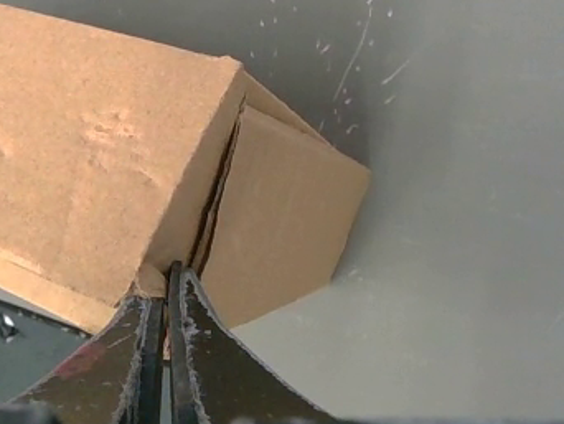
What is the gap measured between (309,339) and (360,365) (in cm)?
2.7

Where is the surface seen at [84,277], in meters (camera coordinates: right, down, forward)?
(-0.041, 0.014, 0.129)

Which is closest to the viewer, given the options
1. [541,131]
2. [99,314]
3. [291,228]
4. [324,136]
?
[99,314]

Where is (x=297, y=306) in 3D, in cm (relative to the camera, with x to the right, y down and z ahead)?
(0.7, 4.7, 33.1)

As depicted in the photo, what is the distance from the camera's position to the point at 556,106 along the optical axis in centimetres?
29.2

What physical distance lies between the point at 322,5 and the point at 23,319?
251 mm

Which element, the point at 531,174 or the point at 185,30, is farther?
the point at 185,30

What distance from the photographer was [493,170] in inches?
11.84

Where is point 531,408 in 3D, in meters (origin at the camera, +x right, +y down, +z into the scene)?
(0.108, 0.086, 0.304)

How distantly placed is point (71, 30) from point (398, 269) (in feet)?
0.687

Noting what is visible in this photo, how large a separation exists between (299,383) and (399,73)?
0.523ft

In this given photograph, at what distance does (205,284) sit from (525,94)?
193 millimetres

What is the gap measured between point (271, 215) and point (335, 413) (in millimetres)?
170

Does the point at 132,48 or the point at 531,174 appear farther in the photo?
the point at 531,174

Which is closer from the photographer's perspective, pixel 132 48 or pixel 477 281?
pixel 132 48

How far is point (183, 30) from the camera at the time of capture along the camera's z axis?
0.338 metres

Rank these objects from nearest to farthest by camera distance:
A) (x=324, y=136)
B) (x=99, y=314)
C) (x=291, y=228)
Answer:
(x=99, y=314) < (x=291, y=228) < (x=324, y=136)

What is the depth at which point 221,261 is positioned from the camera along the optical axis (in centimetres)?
17.0

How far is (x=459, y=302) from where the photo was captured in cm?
30.9

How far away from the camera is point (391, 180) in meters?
0.314

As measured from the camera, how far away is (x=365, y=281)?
32.1cm

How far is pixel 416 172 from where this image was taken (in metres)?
0.310

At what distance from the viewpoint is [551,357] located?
0.300 metres
